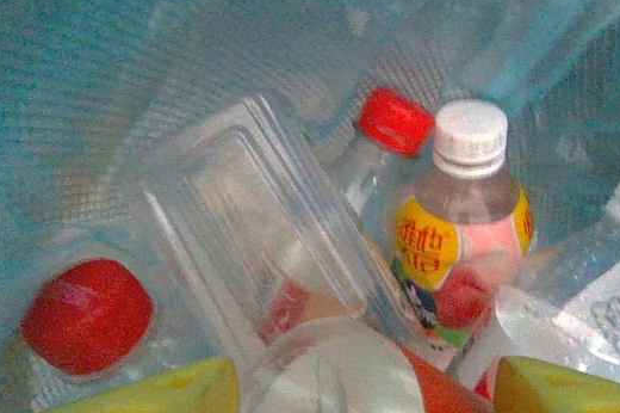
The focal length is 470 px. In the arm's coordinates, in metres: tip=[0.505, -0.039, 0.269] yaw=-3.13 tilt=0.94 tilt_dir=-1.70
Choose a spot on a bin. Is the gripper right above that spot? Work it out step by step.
Bin: at (155, 24)
Spot straight below the gripper: (357, 386)
Gap right in the picture ≈ -0.059 m
Gap up in the picture ≈ 0.095 m
Picture right, in the arm's axes = (cos(yaw), sin(yaw)) = (cos(-3.13), sin(-3.13)) = (-1.000, -0.012)
Picture up, in the arm's axes = (-sin(yaw), cos(yaw)) = (0.012, -1.000)
Move = gap right × picture right + gap up × picture up = -0.059 × (-1.000, -0.012) + 0.095 × (0.012, -1.000) = (0.060, -0.094) m
Goal = tip + move = (0.505, -0.039) + (0.060, -0.094) = (0.565, -0.133) m
Length of the move = √(0.060² + (-0.094)²) = 0.112 m
Lined up (within 0.02 m)? 0.112 ≥ 0.02, so no
